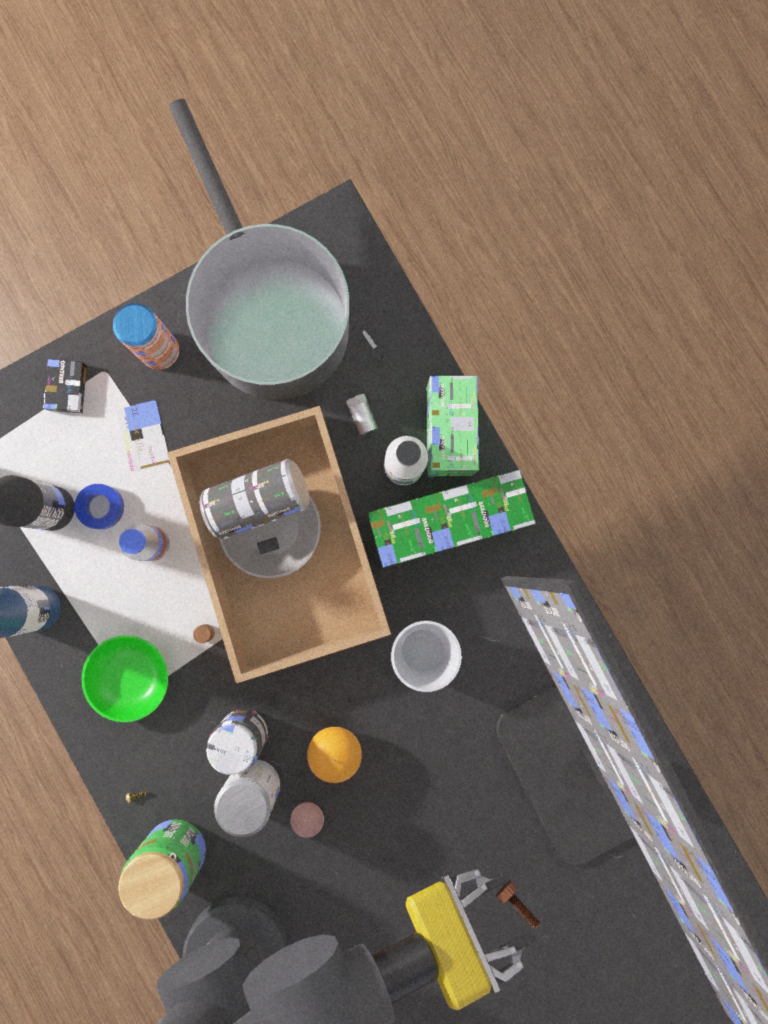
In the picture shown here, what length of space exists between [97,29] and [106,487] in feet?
4.65

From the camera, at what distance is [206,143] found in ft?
6.68

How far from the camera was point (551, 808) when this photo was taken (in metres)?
1.16

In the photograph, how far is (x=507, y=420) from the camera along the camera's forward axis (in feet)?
6.59

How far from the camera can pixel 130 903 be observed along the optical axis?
1019 millimetres

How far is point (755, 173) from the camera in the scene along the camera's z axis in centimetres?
205.5

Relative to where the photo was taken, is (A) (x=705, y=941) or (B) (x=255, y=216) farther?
(B) (x=255, y=216)

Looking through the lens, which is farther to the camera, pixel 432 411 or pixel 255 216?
pixel 255 216

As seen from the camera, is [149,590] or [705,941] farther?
[149,590]

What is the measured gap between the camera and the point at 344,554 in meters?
1.19

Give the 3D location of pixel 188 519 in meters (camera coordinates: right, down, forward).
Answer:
(-0.244, 0.009, 1.113)

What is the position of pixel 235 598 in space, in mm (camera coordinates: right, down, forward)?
(-196, 114, 1180)

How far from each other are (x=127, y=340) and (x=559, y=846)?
839 millimetres

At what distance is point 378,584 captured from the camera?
3.896 ft

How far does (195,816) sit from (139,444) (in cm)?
49.5

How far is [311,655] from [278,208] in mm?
1276

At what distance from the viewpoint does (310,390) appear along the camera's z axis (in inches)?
47.06
